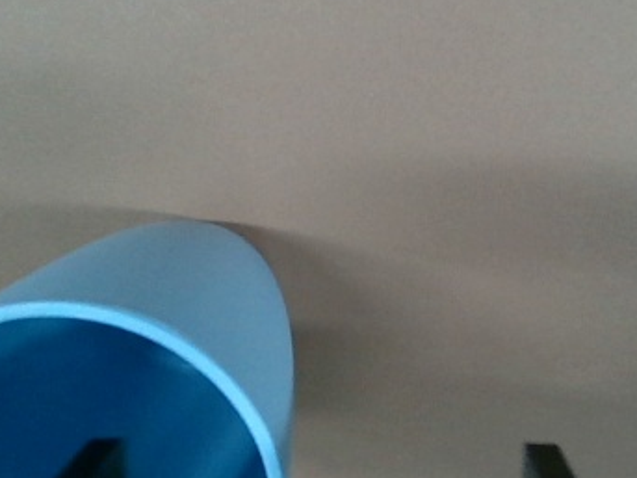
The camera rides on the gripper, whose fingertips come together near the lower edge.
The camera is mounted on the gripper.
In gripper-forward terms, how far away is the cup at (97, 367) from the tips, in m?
0.053
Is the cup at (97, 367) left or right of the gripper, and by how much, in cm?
left: 7.3
